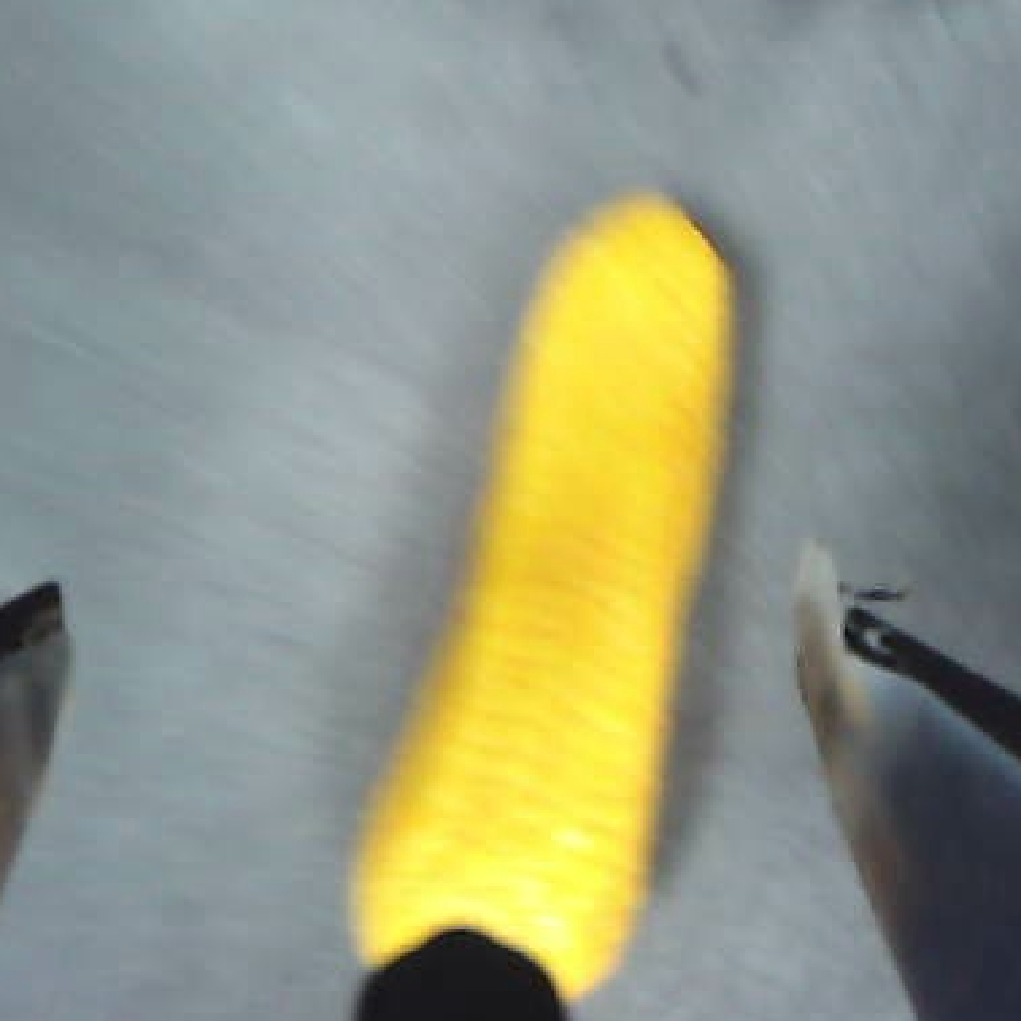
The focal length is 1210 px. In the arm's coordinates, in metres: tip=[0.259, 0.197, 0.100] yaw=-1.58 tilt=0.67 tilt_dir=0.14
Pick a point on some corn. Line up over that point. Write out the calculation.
Corn: pixel (571, 573)
Where the gripper would land: (488, 660)
Error right in the picture ≈ 0.014 m
Error up in the picture ≈ 0.014 m
Picture right, in the arm's axes = (cos(yaw), sin(yaw)) = (cos(-1.58), sin(-1.58)) = (-0.009, -1.000)
Picture up, in the arm's axes = (-sin(yaw), cos(yaw)) = (1.000, -0.009)
Move = error right × picture right + error up × picture up = 0.014 × (-0.009, -1.000) + 0.014 × (1.000, -0.009) = (0.014, -0.014) m
New position = tip + move = (0.259, 0.197) + (0.014, -0.014) = (0.273, 0.183) m
Distance to move = √(0.014² + (-0.014)²) = 0.01980 m
Lined up to begin with (within 0.02 m)? 0.01980 < 0.02, so yes
